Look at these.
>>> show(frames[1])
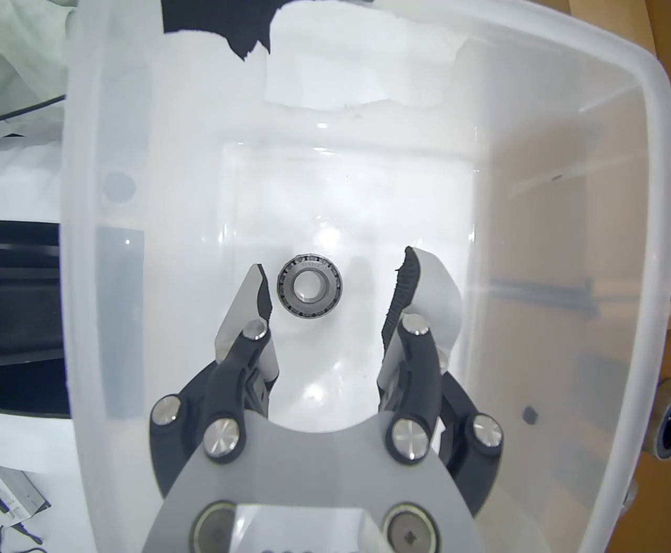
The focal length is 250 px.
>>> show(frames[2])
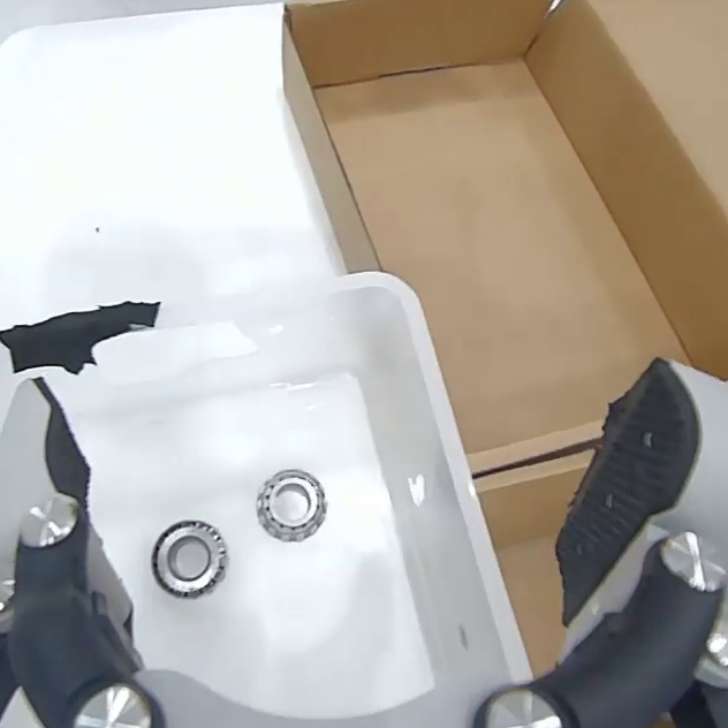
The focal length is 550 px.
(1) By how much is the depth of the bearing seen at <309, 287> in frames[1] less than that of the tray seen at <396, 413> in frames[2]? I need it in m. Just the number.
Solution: 0.13
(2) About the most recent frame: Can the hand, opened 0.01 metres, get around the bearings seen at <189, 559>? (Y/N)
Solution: N
